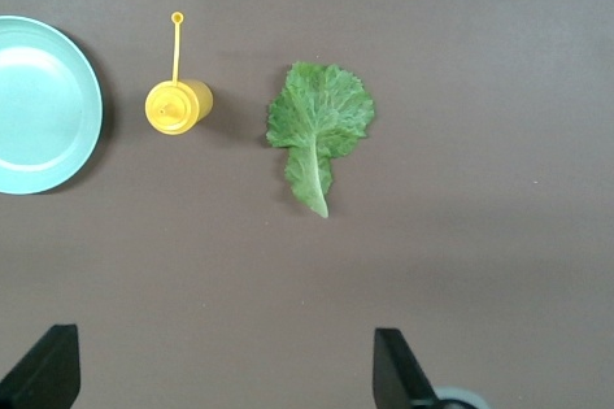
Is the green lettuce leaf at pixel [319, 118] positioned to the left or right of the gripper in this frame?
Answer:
right
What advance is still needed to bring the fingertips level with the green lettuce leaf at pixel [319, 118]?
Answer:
approx. 410 mm
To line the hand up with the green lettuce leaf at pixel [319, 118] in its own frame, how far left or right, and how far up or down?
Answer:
77 mm to the right, 55 mm up
